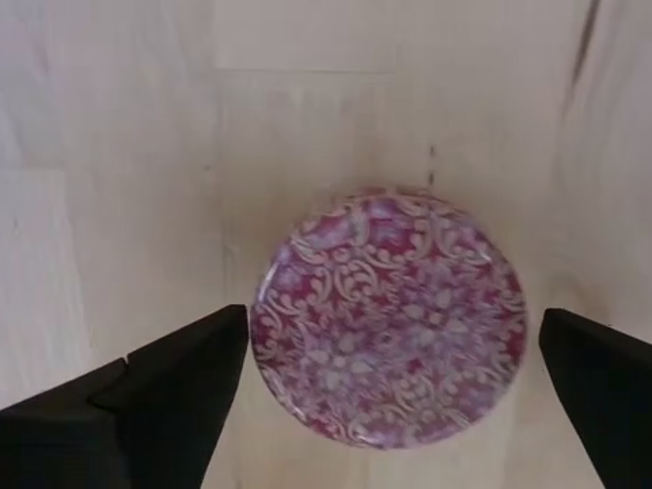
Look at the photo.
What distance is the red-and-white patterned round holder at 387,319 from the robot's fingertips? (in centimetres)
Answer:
Around 1.5 centimetres, I'd say.
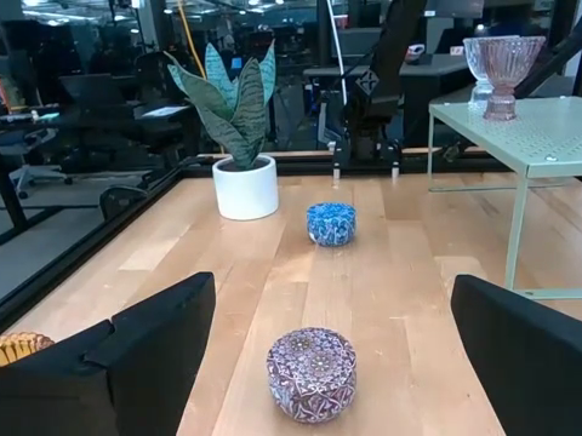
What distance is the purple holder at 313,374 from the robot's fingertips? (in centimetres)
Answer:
Around 17.4 centimetres, I'd say.
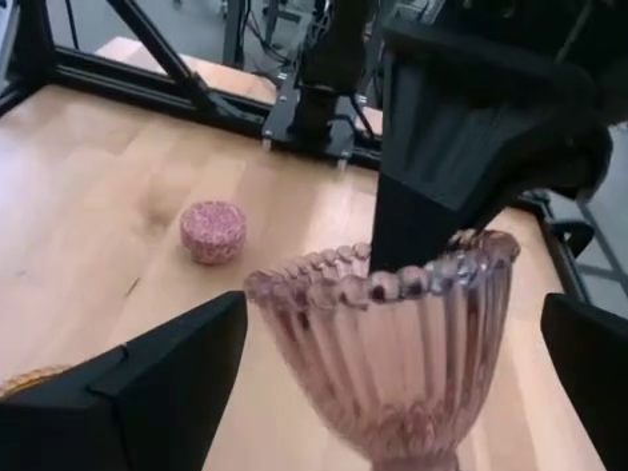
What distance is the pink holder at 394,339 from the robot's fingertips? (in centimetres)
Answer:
Around 2.5 centimetres, I'd say.
